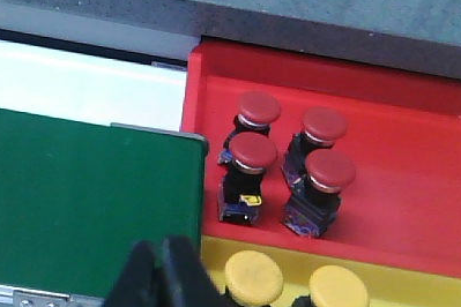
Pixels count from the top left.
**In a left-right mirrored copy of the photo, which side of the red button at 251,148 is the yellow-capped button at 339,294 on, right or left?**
Left.

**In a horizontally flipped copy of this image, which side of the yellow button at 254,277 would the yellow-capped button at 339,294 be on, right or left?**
Left.

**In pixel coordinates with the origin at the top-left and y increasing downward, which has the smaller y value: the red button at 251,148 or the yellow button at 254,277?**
The red button.

